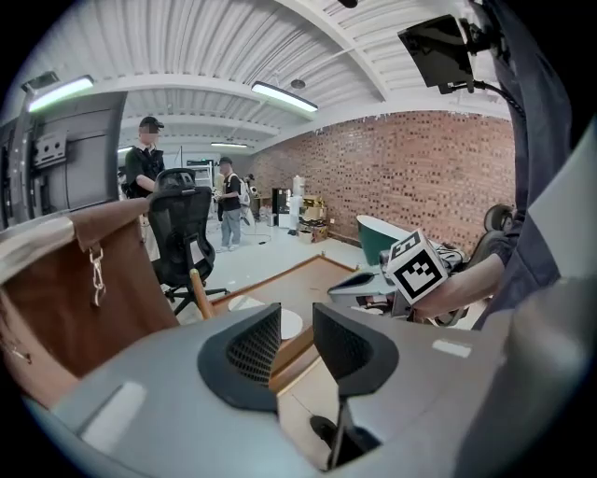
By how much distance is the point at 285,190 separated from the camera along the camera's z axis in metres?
3.683

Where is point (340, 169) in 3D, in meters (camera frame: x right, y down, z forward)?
(0.866, -1.344, 2.629)

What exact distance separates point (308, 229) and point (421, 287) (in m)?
2.713

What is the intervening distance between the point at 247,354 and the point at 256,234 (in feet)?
10.655

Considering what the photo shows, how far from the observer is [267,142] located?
169.40 inches

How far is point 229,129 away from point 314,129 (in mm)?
2580

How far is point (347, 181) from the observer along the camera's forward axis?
2.588 meters

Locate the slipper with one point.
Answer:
[287, 324]

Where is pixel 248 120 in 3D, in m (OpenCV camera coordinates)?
(-1.328, -3.096, 3.053)

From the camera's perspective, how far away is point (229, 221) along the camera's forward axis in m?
2.227

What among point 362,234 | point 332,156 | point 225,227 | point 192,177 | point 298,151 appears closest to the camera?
point 192,177

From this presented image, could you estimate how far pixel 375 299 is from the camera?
0.198 meters

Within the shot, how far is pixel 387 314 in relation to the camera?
0.203 m

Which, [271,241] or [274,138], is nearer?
[271,241]

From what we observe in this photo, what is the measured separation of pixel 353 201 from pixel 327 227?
0.798 meters

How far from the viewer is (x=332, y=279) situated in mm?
645

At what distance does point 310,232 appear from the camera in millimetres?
2754

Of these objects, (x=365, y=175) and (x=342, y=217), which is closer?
(x=365, y=175)
